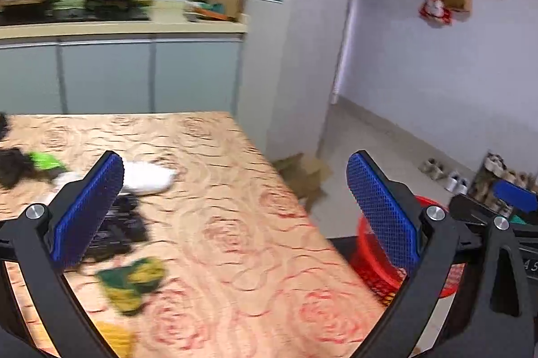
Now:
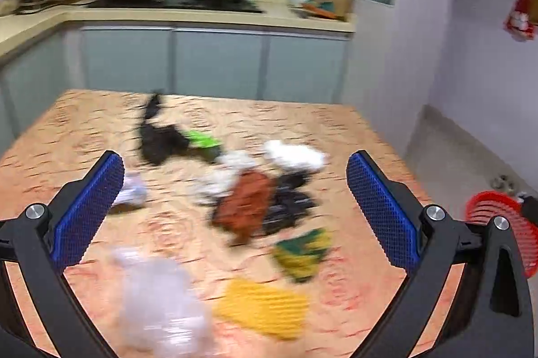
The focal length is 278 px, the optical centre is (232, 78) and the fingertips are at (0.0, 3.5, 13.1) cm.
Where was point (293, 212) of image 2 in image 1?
[121, 238]
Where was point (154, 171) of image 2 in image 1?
[6, 194]
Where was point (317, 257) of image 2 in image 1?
[135, 291]
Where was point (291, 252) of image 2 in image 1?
[109, 284]
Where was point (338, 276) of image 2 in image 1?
[175, 310]
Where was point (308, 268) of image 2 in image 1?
[129, 302]
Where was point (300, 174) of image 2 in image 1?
[125, 197]
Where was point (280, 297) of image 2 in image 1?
[110, 329]
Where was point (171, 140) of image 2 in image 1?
[18, 163]
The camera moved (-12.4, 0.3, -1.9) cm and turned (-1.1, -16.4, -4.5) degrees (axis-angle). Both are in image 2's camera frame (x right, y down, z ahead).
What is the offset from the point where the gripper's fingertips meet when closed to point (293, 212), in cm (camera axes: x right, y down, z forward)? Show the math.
Same point in image 1: (121, 238)
Lens distortion: too large to triangulate
Depth by eye ≈ 27.8 cm
Right of the camera ≈ 6.8 cm
Down from the camera ≈ 14.9 cm
Offset = (right, down, depth) - fingertips = (6.8, 14.9, 27.8) - (0.0, 3.5, 13.1) = (6.8, 11.4, 14.7) cm
Would closing now pinch that exact spot? no
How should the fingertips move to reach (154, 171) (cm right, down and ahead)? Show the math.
Same point in image 1: (6, 194)
Lens distortion: too large to triangulate
Depth by eye ≈ 35.6 cm
Right of the camera ≈ -10.8 cm
Down from the camera ≈ 12.8 cm
Offset = (right, down, depth) - fingertips = (-10.8, 12.8, 35.6) - (0.0, 3.5, 13.1) = (-10.8, 9.3, 22.5) cm
Would closing now pinch that exact spot? no
